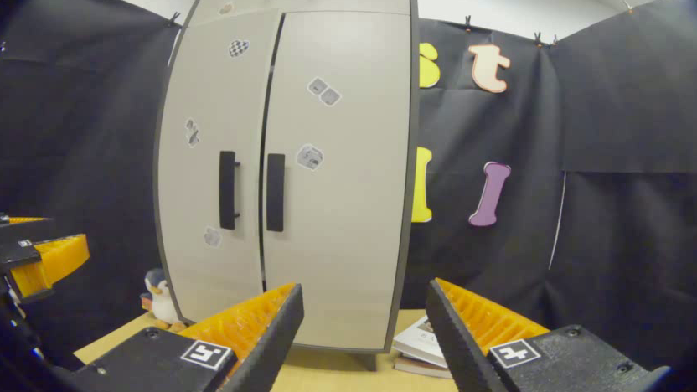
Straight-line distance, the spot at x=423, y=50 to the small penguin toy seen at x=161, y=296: 139.0 centimeters.
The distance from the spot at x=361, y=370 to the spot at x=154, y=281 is 65.1 centimeters.
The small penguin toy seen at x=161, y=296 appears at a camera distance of 59.6 centimeters.
